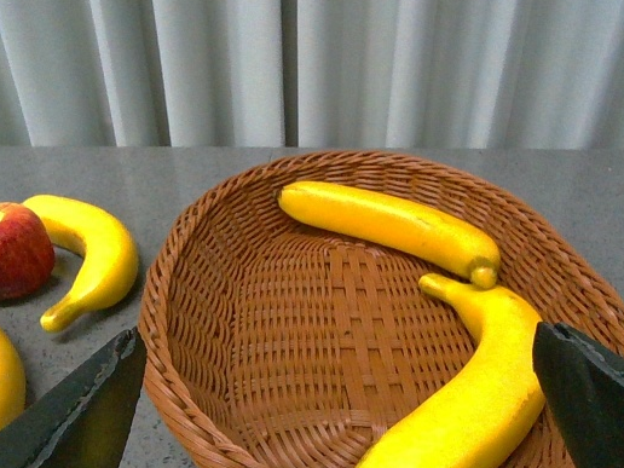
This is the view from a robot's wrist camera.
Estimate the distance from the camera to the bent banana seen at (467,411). 217 mm
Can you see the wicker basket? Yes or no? Yes
